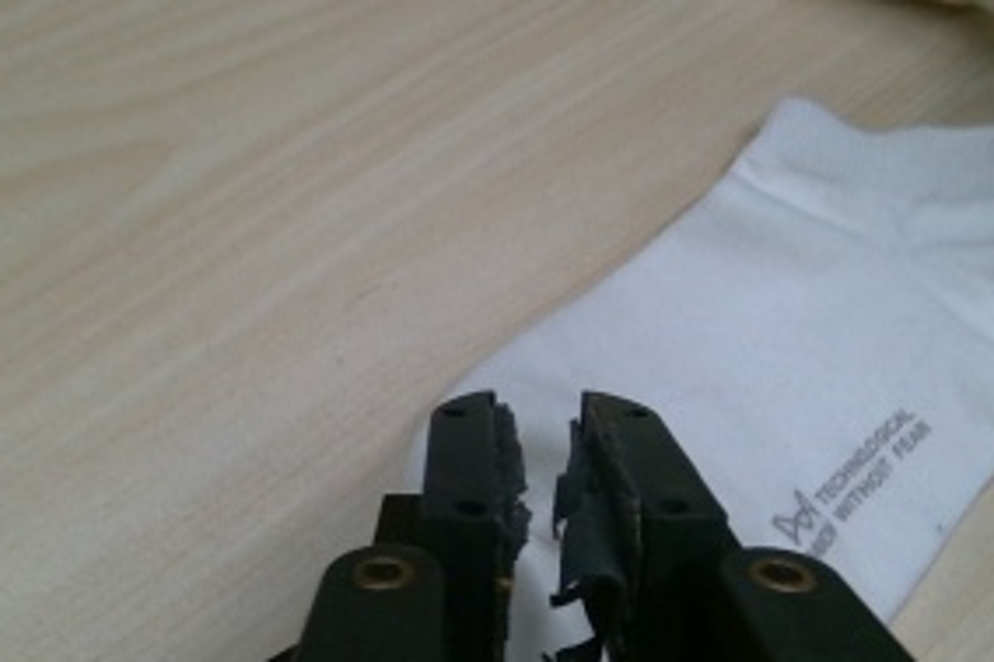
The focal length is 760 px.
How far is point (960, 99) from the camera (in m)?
0.201
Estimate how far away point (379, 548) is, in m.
0.076
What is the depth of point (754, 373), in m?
0.156
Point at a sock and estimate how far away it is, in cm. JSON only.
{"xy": [862, 320], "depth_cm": 16.3}
